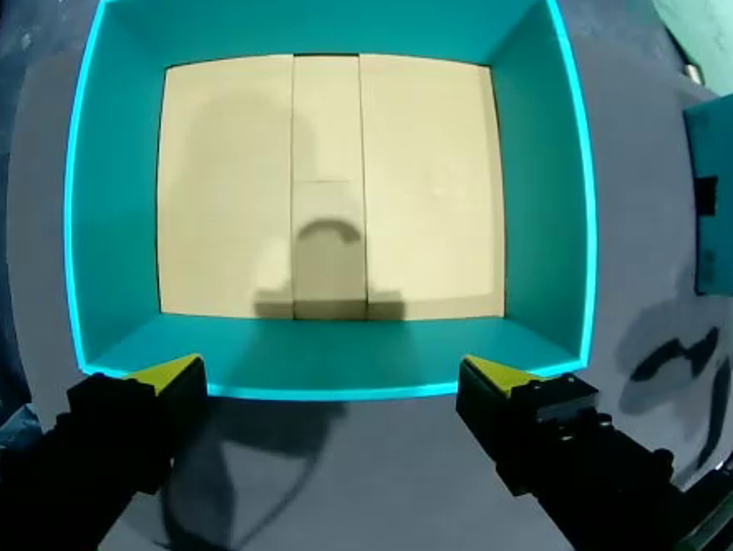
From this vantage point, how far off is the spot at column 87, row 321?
196 mm
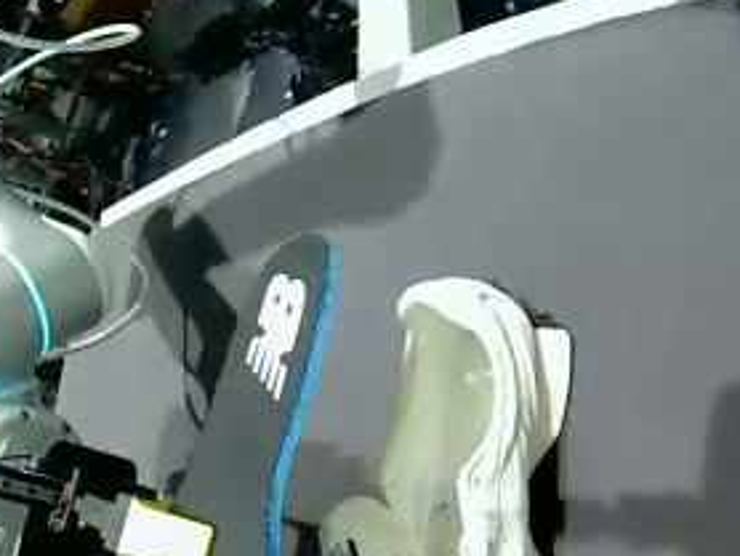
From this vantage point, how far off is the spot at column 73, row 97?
2419 mm
